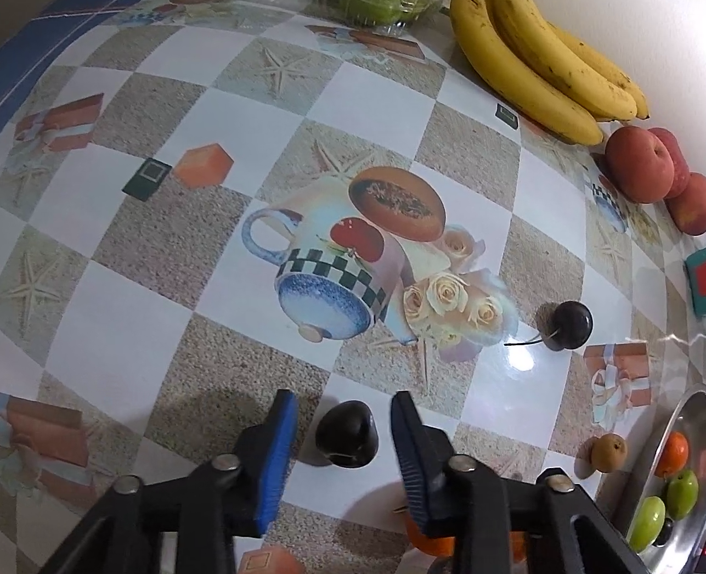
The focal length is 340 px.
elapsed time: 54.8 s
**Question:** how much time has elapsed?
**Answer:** 54.8 seconds

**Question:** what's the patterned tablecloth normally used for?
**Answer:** it's used to cover and protect a table.

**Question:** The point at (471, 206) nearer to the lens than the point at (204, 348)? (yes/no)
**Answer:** No

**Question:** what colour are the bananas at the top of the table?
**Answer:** they're yellow with a few darker marks.

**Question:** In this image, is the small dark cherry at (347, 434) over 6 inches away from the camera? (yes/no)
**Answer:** No

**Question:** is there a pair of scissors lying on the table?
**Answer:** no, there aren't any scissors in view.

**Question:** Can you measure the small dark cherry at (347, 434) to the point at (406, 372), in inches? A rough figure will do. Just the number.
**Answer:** 2

